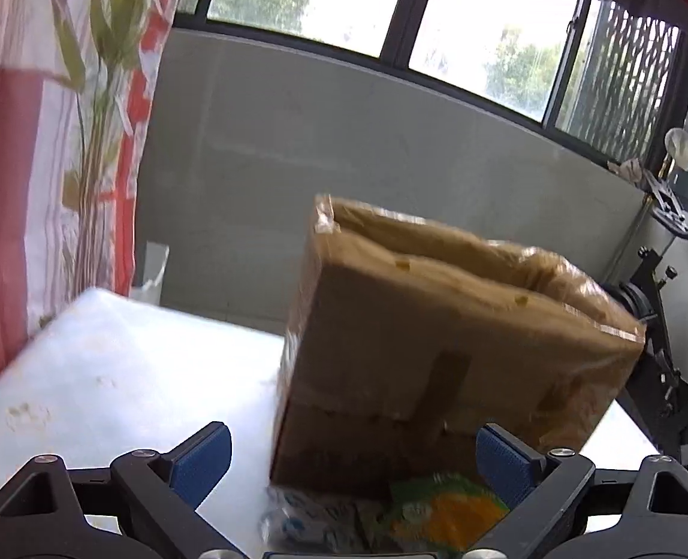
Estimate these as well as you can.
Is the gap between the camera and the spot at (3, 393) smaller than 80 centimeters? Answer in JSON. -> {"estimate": true}
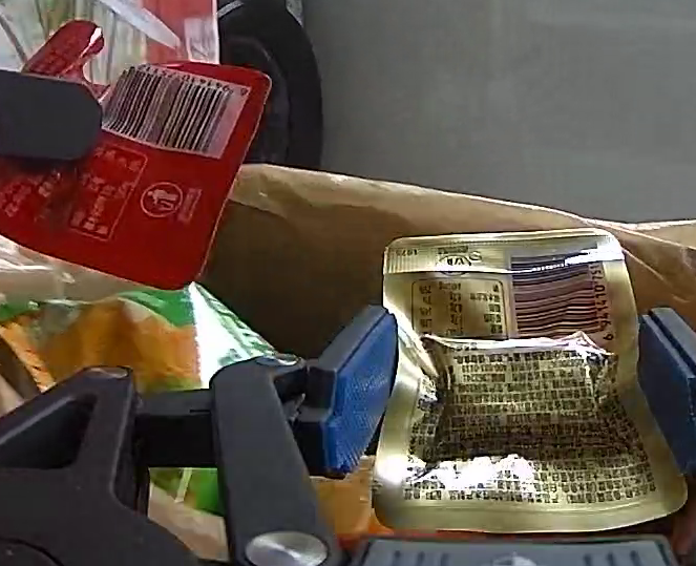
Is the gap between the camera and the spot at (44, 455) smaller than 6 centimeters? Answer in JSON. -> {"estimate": false}
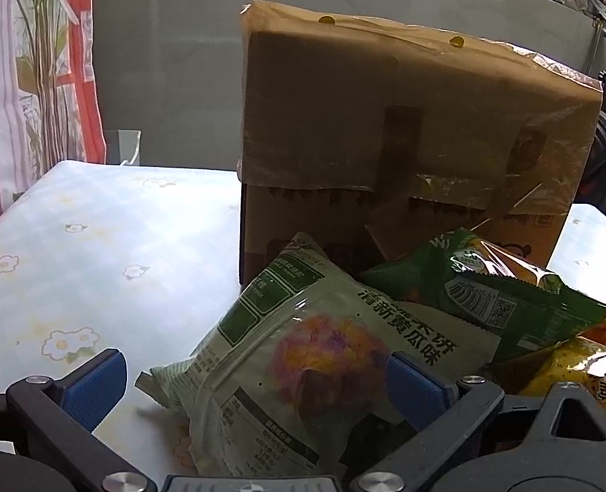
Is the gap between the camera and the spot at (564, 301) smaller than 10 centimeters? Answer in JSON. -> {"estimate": false}
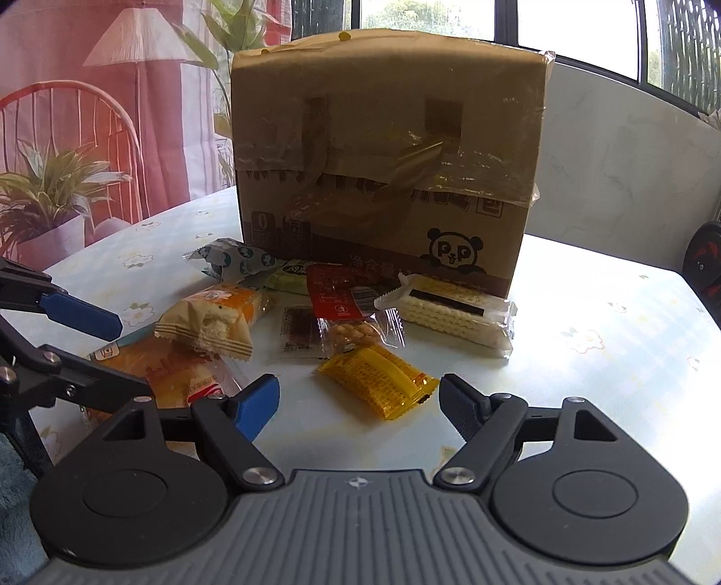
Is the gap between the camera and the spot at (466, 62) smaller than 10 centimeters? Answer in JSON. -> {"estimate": false}
